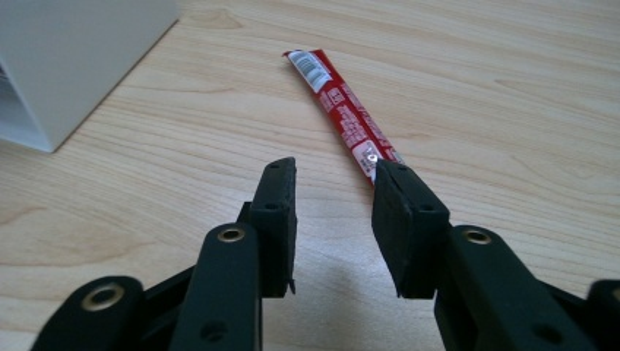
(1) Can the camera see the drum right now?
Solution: no
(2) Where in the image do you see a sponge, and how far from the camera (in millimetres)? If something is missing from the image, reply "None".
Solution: None
